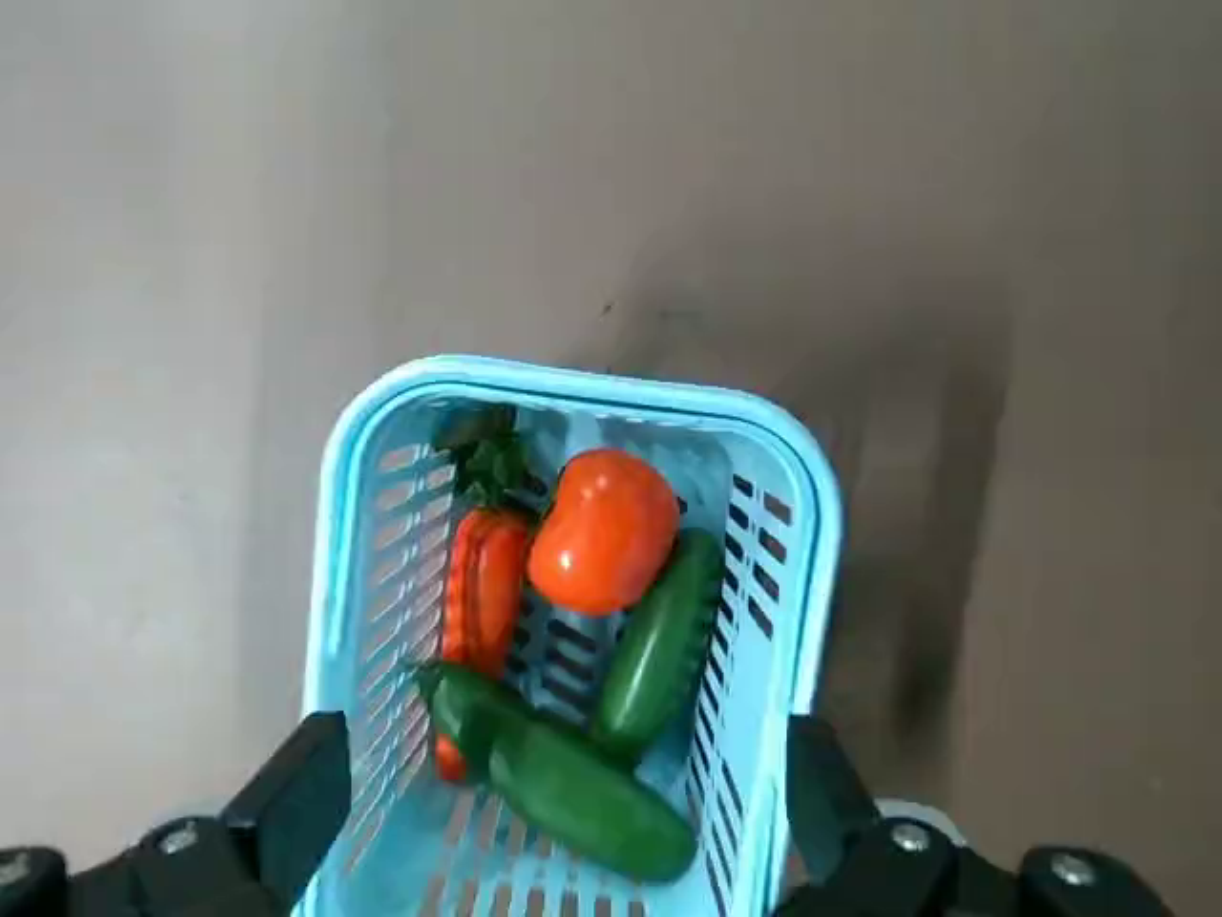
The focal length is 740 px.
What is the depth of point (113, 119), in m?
0.41
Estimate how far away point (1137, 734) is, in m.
0.45
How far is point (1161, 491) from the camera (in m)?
0.43
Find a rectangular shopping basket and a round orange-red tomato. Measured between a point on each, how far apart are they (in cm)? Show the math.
Rectangular shopping basket: at (571, 383), depth ≈ 27.5 cm
Round orange-red tomato: at (602, 533), depth ≈ 35.8 cm
Gap across the image ≈ 6.5 cm
Depth gap = 35.8 - 27.5 = 8.3 cm
Distance = √(gap across the image² + depth gap²) = √(6.5² + 8.3²) = 10.5 cm
